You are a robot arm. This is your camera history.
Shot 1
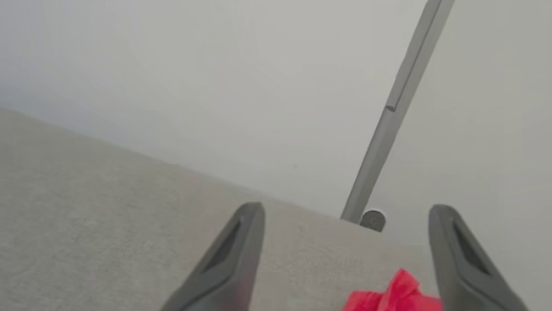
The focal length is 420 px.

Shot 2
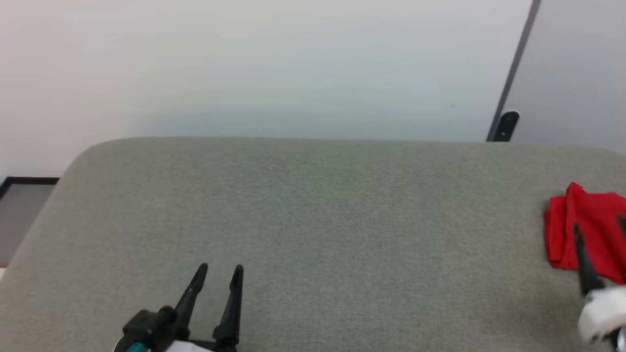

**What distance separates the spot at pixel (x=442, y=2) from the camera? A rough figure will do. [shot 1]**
54 cm.

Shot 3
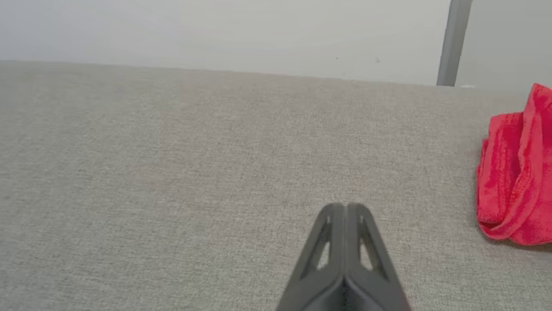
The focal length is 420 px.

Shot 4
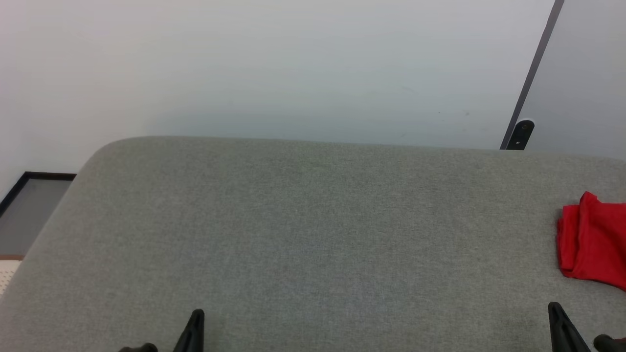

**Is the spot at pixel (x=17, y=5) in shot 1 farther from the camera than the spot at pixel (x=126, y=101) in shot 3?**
Yes.

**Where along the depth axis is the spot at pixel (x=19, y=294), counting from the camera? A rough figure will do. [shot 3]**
24 cm.

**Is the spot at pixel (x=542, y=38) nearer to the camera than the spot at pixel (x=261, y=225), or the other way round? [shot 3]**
The spot at pixel (x=261, y=225).

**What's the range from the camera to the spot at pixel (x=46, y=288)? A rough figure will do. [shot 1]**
29 cm.

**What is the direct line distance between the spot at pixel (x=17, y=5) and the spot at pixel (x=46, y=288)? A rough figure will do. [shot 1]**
52 cm.

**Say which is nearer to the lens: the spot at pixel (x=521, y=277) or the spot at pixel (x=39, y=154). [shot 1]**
The spot at pixel (x=39, y=154).

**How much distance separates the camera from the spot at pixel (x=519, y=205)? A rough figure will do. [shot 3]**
24 cm.

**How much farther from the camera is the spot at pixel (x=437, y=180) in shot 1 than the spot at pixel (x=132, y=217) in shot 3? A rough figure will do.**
39 cm.

